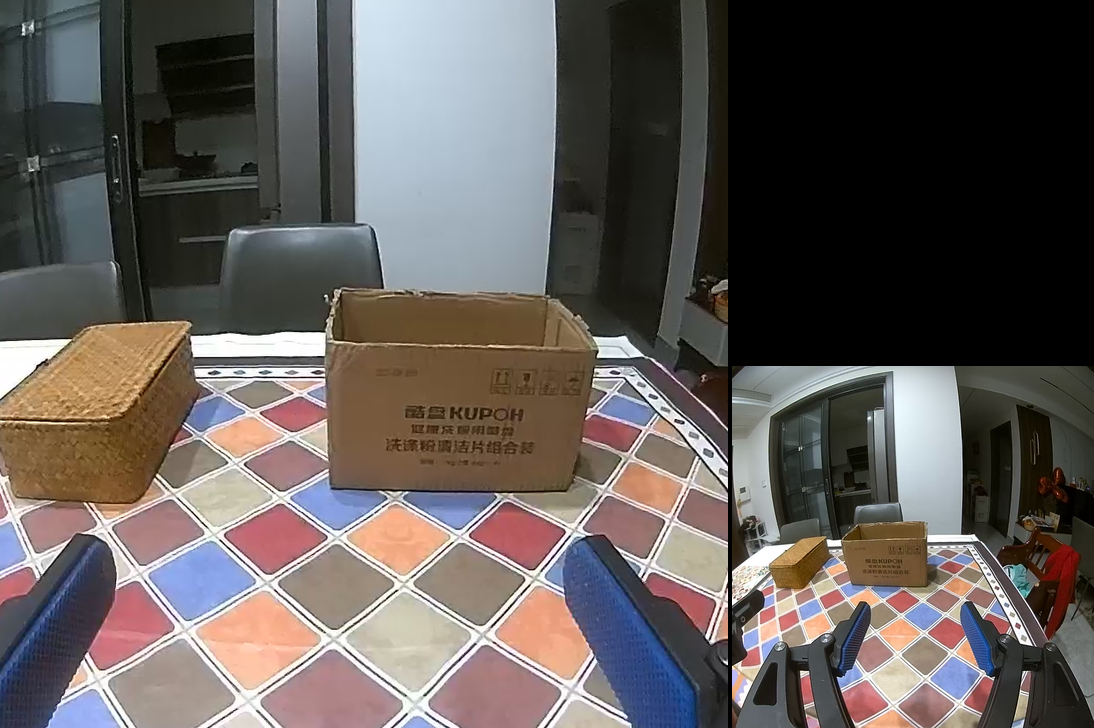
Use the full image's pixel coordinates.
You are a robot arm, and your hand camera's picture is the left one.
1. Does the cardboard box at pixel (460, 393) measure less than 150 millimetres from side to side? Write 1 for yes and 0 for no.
0
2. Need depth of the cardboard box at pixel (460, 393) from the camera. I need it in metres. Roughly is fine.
0.45 metres
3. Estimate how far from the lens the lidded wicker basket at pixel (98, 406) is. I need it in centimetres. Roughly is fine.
47 centimetres
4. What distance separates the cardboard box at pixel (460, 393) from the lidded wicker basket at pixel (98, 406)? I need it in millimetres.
323 millimetres
